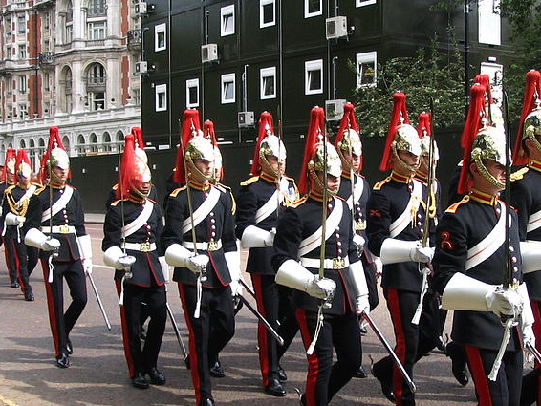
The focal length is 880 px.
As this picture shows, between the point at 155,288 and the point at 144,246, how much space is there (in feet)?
1.36

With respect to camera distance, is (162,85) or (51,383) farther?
(162,85)

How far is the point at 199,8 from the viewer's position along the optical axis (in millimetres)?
43367

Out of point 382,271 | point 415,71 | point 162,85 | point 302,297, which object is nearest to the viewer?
point 302,297

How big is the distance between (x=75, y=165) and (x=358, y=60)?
1720cm

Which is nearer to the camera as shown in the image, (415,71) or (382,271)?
(382,271)

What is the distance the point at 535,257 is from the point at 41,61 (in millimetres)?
72734

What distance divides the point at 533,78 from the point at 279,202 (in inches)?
116

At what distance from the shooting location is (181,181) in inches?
296

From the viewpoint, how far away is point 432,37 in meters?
34.4

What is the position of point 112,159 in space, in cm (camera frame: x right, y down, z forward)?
(-745, -207, 4172)

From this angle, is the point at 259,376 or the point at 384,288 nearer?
the point at 384,288

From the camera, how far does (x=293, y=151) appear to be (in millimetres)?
29568

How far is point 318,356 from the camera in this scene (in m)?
5.83

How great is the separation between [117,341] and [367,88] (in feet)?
65.6

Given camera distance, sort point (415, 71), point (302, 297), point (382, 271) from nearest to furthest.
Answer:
1. point (302, 297)
2. point (382, 271)
3. point (415, 71)

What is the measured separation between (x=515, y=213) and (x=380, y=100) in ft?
75.0

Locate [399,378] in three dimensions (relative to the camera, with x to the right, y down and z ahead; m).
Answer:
(0.93, 1.28, 6.38)

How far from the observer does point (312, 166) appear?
617cm

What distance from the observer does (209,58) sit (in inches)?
1644

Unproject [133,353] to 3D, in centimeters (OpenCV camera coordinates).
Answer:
(-123, 136, 791)

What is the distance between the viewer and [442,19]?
35.4 metres

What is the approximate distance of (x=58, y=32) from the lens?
238ft
